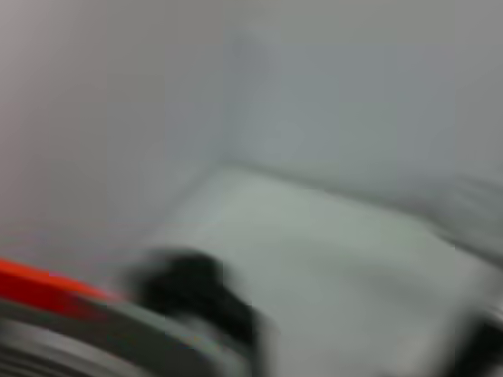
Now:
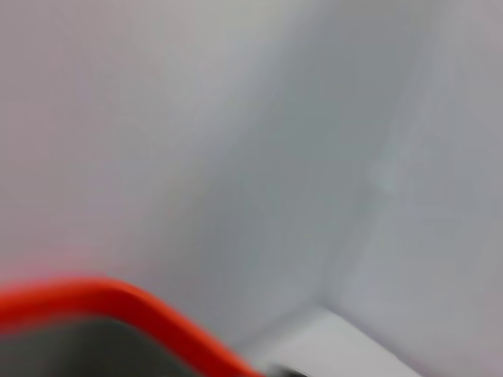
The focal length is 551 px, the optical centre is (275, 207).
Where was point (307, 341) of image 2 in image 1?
[232, 227]
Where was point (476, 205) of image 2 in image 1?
[349, 33]
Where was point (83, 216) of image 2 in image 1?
out of view
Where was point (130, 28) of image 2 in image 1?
out of view
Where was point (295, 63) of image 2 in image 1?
out of view
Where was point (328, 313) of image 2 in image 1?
[249, 191]
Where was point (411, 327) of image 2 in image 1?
[330, 176]
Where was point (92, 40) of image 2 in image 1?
out of view
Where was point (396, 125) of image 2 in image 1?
out of view
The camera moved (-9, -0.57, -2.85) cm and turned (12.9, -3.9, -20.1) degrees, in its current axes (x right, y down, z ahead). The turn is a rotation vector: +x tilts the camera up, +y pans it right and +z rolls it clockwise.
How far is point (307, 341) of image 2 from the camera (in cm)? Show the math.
In image 1: (232, 227)
Lens distortion: small
Without the rotation = (232, 227) rotated by (-12.9, 3.9, 20.1) degrees = (242, 341)
Shift in x = 242 − 307 = -65 px
Pixels from centre = 242 − 275 = -33 px
Depth = (focal length × move right − pixels from centre × move ahead) / shift = (551 × (-9) − (-33) × (-2.85)) / (-65) = (-4959 − 94.05) / (-65) = -5053.05 / (-65) = 77.7 cm
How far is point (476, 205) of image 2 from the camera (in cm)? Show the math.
In image 1: (349, 33)
Lens distortion: small
Without the rotation = (349, 33) rotated by (-12.9, 3.9, 20.1) degrees = (416, 200)
Shift in x = 416 − 476 = -60 px
Pixels from centre = 416 − 275 = 141 px
Depth = (focal length × move right − pixels from centre × move ahead) / shift = (551 × (-9) − 141 × (-2.85)) / (-60) = (-4959 − (-401.85)) / (-60) = -4557.15 / (-60) = 76.0 cm
